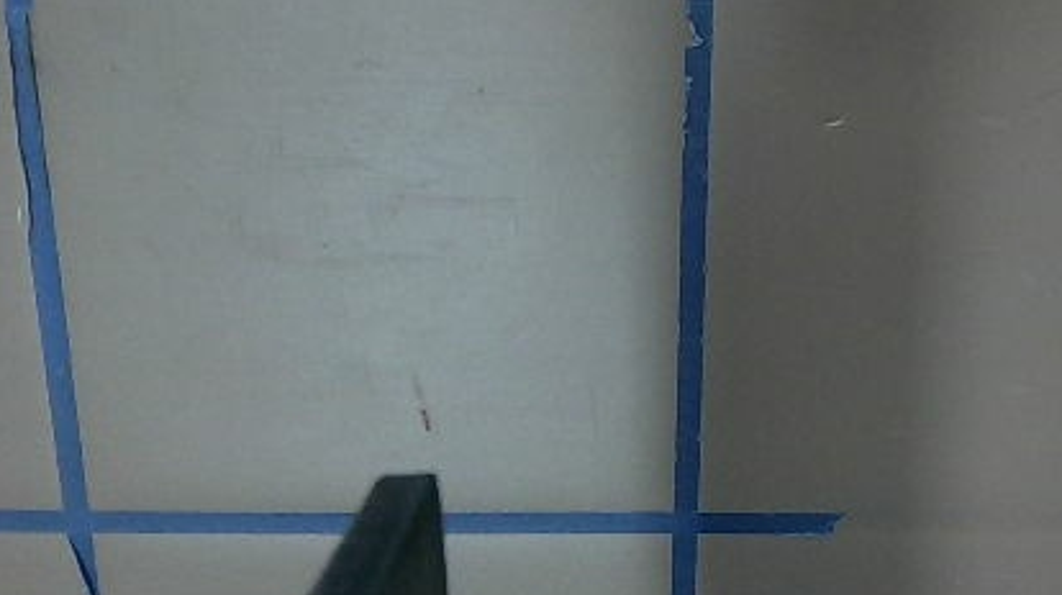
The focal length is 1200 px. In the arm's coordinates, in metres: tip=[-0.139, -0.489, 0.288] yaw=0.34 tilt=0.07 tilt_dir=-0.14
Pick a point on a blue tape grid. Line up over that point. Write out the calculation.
Blue tape grid: pixel (699, 114)
Spot straight below the gripper: (715, 132)
Offset right in the picture ≈ -0.006 m
Offset up in the picture ≈ 0.007 m
Picture right, in the arm's axes = (cos(yaw), sin(yaw)) = (cos(0.34), sin(0.34)) = (0.943, 0.333)
Picture up, in the arm's axes = (-sin(yaw), cos(yaw)) = (-0.333, 0.943)
Move = offset right * picture right + offset up * picture up = -0.006 * (0.943, 0.333) + 0.007 * (-0.333, 0.943) = (-0.008, 0.005) m
New position = tip + move = (-0.139, -0.489) + (-0.008, 0.005) = (-0.147, -0.484) m
Distance to move = sqrt((-0.008)^2 + 0.005^2) = 0.009 m
Lined up before the move (within 0.02 m)? 0.009 < 0.02, so yes
